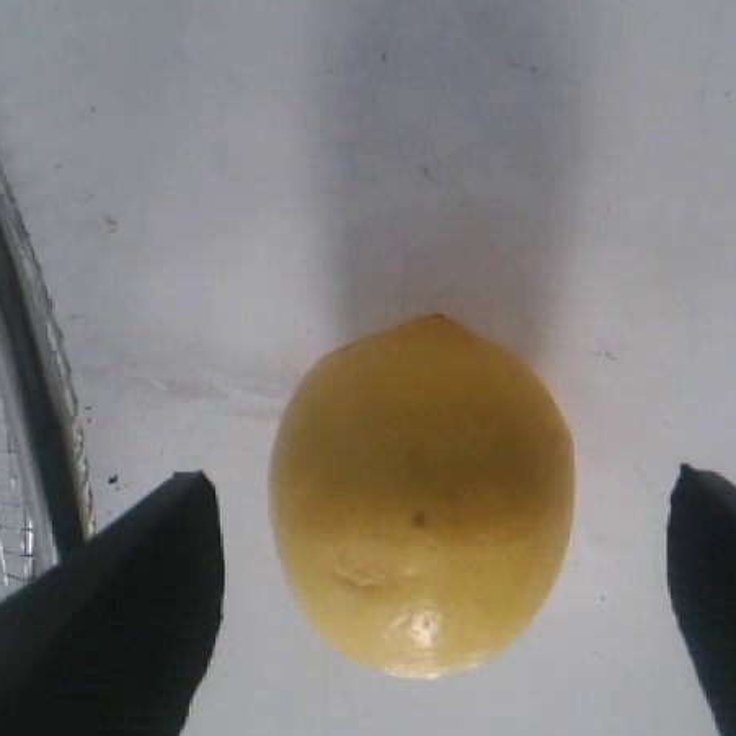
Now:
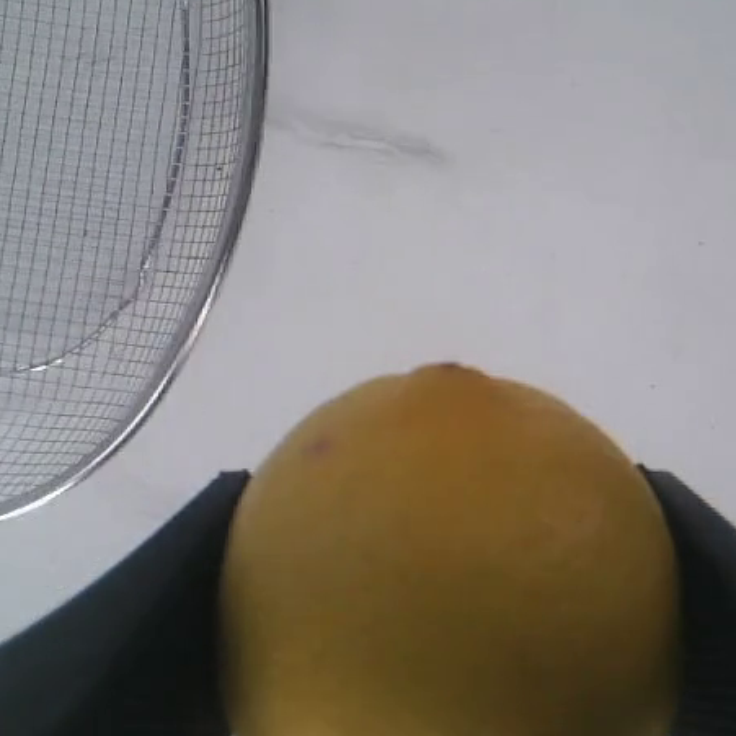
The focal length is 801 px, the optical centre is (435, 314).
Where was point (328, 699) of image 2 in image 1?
moved
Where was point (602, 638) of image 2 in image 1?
moved
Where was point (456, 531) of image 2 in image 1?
moved
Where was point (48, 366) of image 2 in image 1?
out of view
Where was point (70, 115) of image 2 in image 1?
out of view
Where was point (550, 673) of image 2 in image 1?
moved
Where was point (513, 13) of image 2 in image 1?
[622, 124]
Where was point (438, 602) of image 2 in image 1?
moved
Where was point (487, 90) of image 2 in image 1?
[584, 284]
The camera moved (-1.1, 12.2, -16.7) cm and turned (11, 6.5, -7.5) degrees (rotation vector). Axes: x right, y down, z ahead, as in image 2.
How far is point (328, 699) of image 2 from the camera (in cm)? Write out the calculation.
In image 1: it moved, so can't triangulate
Depth by eye ≈ 8.2 cm
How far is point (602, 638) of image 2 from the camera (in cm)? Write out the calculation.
In image 1: it moved, so can't triangulate
Depth by eye ≈ 8.6 cm
